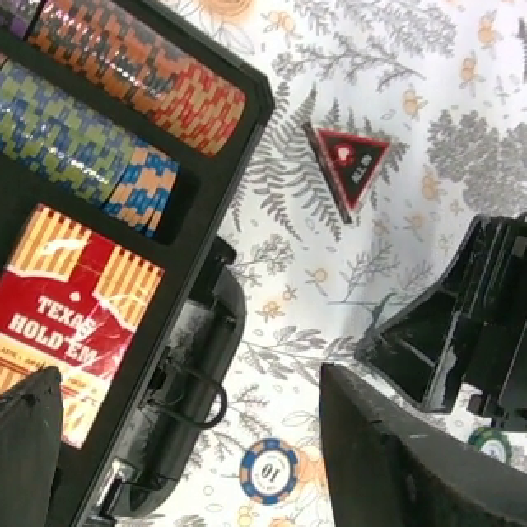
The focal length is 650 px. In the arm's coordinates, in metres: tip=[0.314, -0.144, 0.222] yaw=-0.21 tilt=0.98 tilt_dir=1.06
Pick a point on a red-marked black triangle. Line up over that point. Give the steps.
Red-marked black triangle: at (346, 158)
Going straight down, the gripper lands at: (33, 360)
Gap right in the picture ≈ 0.193 m
Gap up in the picture ≈ 0.125 m
Picture right, in the arm's axes = (cos(yaw), sin(yaw)) = (cos(-0.21), sin(-0.21)) = (0.978, -0.208)
Picture up, in the arm's axes = (-sin(yaw), cos(yaw)) = (0.208, 0.978)
Move = gap right × picture right + gap up × picture up = 0.193 × (0.978, -0.208) + 0.125 × (0.208, 0.978) = (0.215, 0.082) m
New position = tip + move = (0.314, -0.144) + (0.215, 0.082) = (0.529, -0.062) m
Length of the move = √(0.215² + 0.082²) = 0.230 m
Lined up before moving (within 0.02 m)? 0.230 ≥ 0.02, so no
